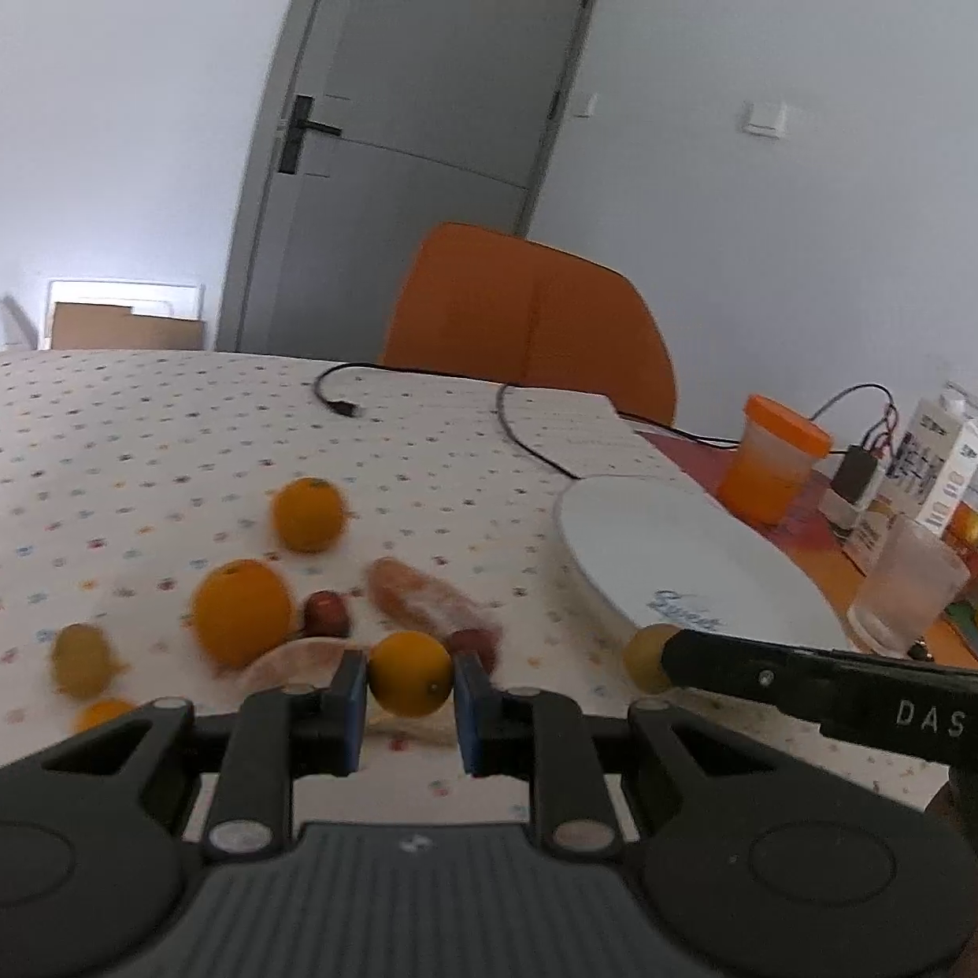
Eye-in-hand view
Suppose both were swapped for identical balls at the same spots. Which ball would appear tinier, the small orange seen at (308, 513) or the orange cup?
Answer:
the orange cup
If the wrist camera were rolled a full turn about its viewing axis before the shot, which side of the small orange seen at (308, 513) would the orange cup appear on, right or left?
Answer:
right
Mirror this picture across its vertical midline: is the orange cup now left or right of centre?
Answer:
left
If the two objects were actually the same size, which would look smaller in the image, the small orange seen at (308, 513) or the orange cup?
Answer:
the orange cup
